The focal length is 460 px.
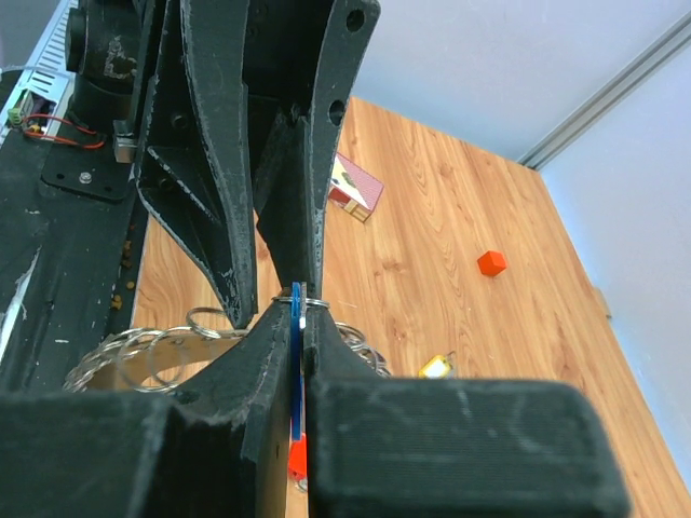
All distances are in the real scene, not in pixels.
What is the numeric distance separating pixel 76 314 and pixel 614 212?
2.675 ft

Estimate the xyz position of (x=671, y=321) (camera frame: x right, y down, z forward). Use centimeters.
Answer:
(47.0, 9.0, 69.3)

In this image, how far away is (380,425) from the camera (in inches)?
1.29

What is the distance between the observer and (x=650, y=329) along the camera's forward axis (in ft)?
2.346

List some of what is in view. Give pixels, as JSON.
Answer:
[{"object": "blue key", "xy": [296, 368]}]

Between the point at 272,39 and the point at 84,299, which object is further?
the point at 84,299

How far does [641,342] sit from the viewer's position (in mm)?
721

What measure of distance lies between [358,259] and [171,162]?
37.6 centimetres

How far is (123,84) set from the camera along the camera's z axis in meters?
0.390

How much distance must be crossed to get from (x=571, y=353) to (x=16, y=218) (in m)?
0.670

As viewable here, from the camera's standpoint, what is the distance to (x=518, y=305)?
0.654 meters

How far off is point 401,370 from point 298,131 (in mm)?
362

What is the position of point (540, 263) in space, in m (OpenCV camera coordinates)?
(0.305, 0.008, 0.745)

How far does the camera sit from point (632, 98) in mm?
822

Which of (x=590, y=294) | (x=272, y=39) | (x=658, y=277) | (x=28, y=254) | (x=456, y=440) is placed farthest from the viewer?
(x=590, y=294)

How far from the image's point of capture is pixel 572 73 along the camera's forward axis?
0.817m

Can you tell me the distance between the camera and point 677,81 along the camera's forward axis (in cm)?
76.2

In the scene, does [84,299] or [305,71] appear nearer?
[305,71]
